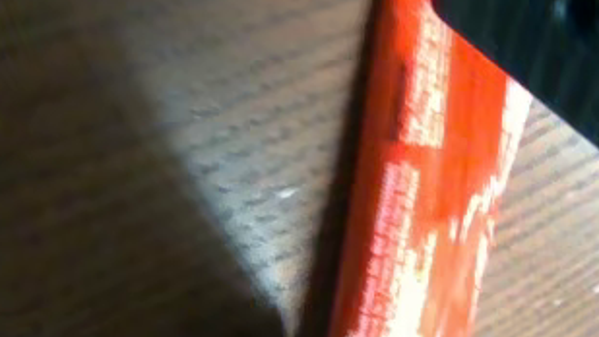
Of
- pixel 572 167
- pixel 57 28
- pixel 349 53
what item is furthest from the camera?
pixel 572 167

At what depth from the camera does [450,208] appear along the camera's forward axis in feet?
0.318

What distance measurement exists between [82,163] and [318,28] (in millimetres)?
34

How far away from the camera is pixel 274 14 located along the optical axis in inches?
3.02

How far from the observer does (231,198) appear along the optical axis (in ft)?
0.273

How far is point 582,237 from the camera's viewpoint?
0.132 meters

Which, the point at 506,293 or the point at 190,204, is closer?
the point at 190,204

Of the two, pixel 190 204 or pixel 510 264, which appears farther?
pixel 510 264

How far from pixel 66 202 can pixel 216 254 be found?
22 millimetres

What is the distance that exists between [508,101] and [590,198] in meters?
0.043

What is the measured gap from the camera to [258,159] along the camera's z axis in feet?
0.273

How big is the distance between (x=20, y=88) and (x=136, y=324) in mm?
35

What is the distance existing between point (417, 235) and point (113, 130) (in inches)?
1.89

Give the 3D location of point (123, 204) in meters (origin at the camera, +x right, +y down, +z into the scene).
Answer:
(-0.021, 0.004, 0.075)

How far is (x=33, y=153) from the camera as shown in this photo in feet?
0.221

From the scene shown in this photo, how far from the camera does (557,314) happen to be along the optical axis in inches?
5.44

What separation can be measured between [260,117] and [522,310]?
0.078m

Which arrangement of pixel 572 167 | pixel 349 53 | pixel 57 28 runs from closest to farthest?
pixel 57 28 → pixel 349 53 → pixel 572 167

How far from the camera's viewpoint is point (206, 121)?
0.077 m

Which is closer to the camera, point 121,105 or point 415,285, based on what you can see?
point 121,105

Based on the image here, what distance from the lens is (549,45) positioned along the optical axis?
7.5 cm

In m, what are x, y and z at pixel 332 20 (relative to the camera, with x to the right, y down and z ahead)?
(0.004, -0.019, 0.082)

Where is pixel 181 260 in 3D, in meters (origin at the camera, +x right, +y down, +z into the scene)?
(-0.016, 0.012, 0.082)
